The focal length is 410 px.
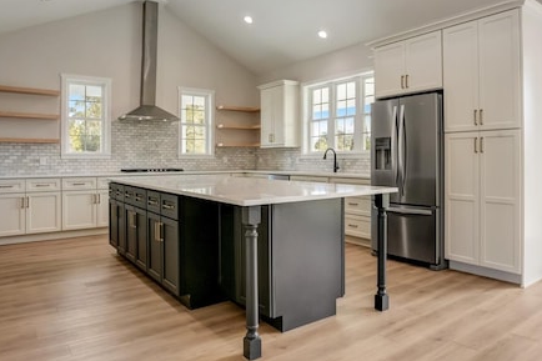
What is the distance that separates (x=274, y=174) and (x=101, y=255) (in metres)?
2.70

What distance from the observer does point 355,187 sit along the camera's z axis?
9.41 ft

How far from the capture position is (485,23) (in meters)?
3.55

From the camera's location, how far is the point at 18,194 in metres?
5.87

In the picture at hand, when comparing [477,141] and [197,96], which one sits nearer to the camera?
[477,141]

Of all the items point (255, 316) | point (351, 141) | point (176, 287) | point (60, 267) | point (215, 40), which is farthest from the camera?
point (215, 40)

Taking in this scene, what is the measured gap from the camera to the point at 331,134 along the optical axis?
658cm

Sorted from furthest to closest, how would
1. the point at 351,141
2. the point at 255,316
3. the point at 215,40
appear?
the point at 215,40 > the point at 351,141 > the point at 255,316

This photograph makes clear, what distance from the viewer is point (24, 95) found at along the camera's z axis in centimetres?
633

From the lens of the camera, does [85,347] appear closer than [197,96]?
Yes

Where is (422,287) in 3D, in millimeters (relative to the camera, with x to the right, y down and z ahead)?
(1315, 927, 3483)

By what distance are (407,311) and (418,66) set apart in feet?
8.31

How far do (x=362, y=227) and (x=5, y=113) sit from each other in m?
5.01

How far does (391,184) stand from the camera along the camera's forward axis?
4417 mm

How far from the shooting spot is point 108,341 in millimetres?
2714

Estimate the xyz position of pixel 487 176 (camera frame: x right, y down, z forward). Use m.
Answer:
(2.01, -0.03, 3.63)

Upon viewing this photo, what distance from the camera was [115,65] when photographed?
6.95m

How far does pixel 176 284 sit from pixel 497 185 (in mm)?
2874

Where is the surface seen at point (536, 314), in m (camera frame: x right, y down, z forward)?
(1.89, 0.95, 2.79)

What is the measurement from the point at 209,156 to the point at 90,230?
7.76 feet

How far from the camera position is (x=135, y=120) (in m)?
7.10

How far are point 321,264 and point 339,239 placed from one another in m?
0.23
